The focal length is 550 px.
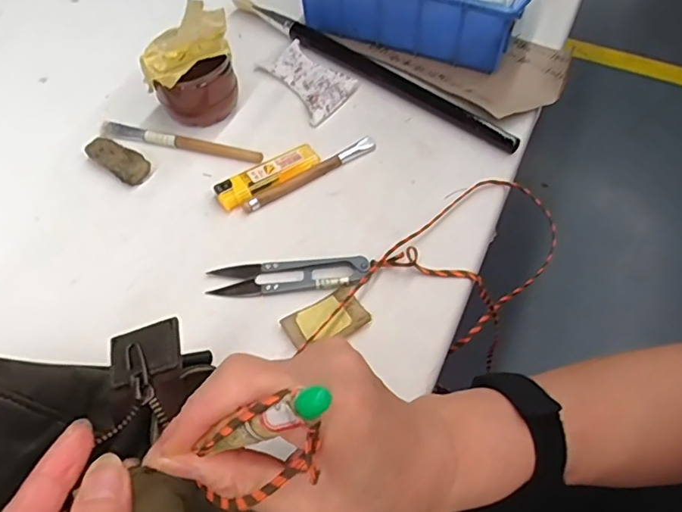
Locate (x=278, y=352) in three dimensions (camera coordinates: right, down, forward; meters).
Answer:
(-0.037, 0.058, 0.332)

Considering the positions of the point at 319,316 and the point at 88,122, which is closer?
the point at 319,316

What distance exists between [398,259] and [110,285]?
18.6cm

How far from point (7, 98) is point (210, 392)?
1.312 feet

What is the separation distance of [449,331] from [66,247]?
26.0cm

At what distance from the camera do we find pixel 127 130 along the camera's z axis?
0.432m

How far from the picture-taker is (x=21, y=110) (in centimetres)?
45.7

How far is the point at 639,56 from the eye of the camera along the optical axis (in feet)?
5.368

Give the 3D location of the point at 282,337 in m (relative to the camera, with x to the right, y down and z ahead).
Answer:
(-0.035, 0.049, 0.335)

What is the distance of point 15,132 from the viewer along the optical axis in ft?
1.457

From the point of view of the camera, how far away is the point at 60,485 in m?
0.217

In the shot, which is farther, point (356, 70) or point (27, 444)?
point (356, 70)

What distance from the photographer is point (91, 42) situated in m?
0.497

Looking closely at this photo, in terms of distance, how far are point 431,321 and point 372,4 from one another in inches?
11.18

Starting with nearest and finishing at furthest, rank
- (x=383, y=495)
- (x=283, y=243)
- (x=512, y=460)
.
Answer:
1. (x=383, y=495)
2. (x=512, y=460)
3. (x=283, y=243)

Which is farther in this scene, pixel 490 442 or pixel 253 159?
pixel 253 159

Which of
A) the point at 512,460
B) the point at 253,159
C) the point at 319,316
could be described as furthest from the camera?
the point at 253,159

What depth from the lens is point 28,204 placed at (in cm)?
40.2

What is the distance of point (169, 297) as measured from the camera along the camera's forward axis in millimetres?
354

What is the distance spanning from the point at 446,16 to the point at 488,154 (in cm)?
12.1

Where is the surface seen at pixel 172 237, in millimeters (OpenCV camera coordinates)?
(-113, -13, 378)

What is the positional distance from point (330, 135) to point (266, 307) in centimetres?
16.3

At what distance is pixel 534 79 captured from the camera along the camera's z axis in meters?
0.463
